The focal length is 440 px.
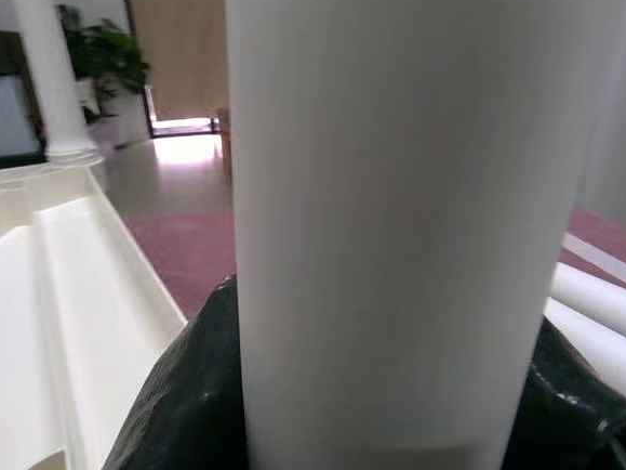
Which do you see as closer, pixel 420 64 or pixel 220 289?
pixel 420 64

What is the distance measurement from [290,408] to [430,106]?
3.9 cm

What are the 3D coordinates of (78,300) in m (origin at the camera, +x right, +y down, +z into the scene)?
(-0.111, 0.031, 0.202)

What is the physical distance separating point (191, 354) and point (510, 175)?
0.150ft

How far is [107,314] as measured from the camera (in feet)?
0.624

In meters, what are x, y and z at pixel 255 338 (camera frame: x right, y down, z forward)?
(-0.007, 0.013, 0.056)

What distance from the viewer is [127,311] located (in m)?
0.192

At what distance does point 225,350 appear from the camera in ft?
0.194

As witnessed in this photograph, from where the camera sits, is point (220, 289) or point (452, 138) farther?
point (220, 289)

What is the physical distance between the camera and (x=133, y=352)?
0.167m

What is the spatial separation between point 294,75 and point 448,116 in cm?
1.8

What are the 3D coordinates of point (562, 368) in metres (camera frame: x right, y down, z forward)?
(0.034, 0.018, 0.059)

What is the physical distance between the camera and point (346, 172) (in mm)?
50

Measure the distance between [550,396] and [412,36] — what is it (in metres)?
0.048

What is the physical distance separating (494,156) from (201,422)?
0.150 feet

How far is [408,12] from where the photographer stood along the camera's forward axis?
1.70 inches

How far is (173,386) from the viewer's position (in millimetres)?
55

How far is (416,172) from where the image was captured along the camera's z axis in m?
0.048

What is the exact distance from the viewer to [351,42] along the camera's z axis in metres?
0.045
